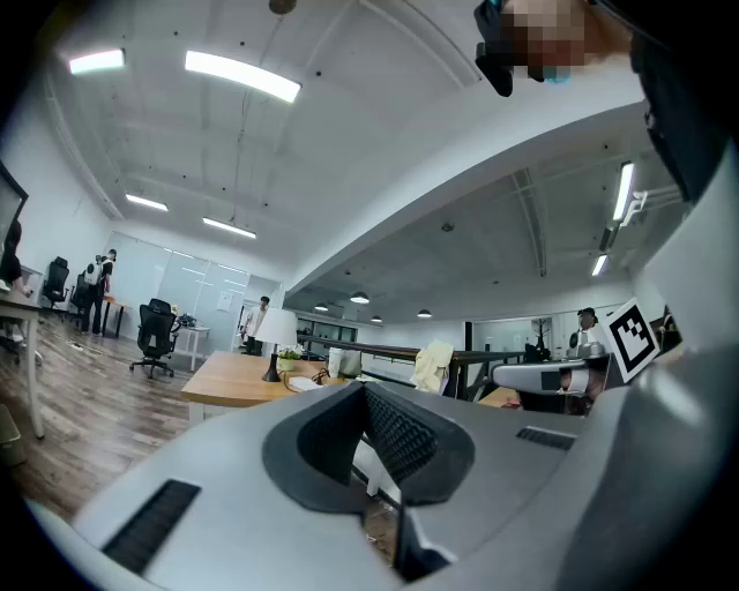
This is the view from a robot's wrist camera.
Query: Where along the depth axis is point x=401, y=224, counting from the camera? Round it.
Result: 1.6 m.
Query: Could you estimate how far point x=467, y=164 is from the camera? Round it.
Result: 1.0 m.
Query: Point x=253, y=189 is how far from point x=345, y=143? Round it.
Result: 2.3 m.
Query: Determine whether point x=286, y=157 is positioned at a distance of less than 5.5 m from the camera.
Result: Yep.
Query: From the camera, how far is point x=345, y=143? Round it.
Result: 2.1 m.
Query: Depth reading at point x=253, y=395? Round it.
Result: 0.5 m.
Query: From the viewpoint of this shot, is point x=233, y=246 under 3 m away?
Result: Nope.
